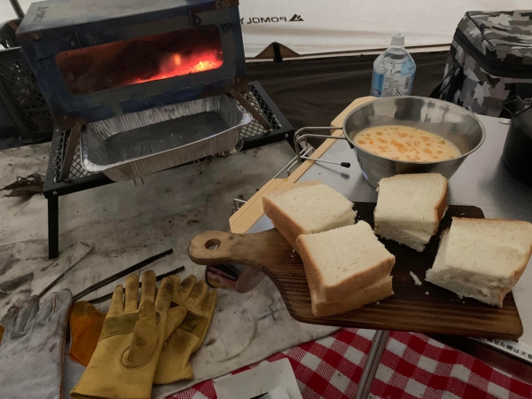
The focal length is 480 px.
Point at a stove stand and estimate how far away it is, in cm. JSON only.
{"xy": [83, 179], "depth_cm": 87.4}
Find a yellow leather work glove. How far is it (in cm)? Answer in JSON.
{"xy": [186, 331], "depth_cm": 77.9}
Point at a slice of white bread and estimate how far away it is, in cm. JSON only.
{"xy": [343, 261], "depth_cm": 50.8}
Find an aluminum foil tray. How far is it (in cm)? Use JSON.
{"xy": [160, 137], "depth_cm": 99.5}
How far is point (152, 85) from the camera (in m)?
0.865
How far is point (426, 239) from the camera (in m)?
0.507
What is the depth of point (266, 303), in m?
0.826
